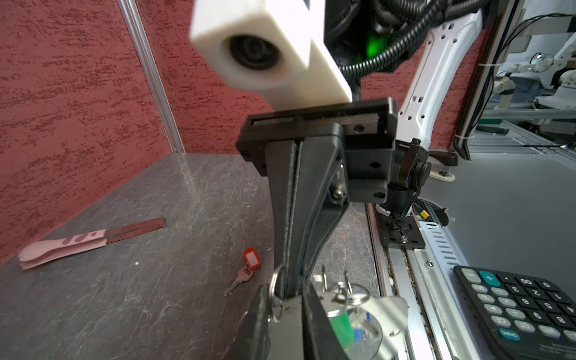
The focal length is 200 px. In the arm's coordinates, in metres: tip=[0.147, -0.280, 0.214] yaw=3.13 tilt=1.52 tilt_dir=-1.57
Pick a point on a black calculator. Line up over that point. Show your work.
Black calculator: pixel (524, 314)
Where the gripper would land: (284, 301)
Gap right in the picture ~ 0.272 m
Gap up in the picture ~ 0.077 m, after correcting for the viewing angle (in raw pixels, the point is below the landing spot)
Picture right, in the arm's axes = (cos(yaw), sin(yaw)) = (cos(3.13), sin(3.13)) = (-1.000, 0.012)
Picture up, in the arm's axes = (-sin(yaw), cos(yaw)) = (-0.012, -1.000)
Move = gap right * picture right + gap up * picture up = 0.272 * (-1.000, 0.012) + 0.077 * (-0.012, -1.000) = (-0.273, -0.074) m
Target = tip + move = (0.147, -0.280) + (-0.273, -0.074) = (-0.126, -0.354) m
Distance to move = sqrt((-0.273)**2 + (-0.074)**2) = 0.283 m
Lined up to begin with (within 0.02 m)? 0.283 >= 0.02, so no
